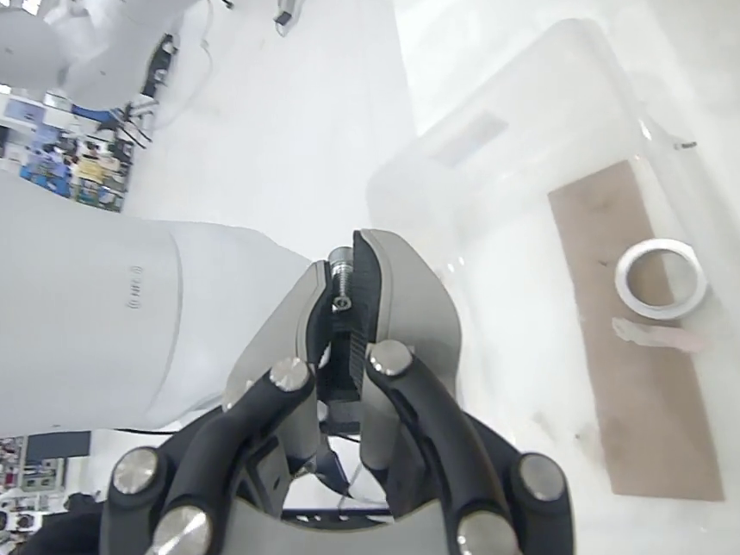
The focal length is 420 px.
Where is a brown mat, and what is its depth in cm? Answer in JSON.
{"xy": [651, 427], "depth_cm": 24.9}
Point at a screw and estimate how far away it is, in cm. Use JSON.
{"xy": [342, 267], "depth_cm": 12.6}
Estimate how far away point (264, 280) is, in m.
0.438
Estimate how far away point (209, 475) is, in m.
0.067
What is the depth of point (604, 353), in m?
0.277
